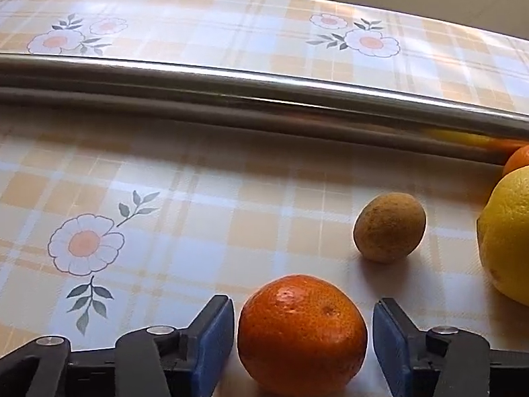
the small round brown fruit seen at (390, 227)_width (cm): 3
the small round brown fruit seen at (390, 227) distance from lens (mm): 187
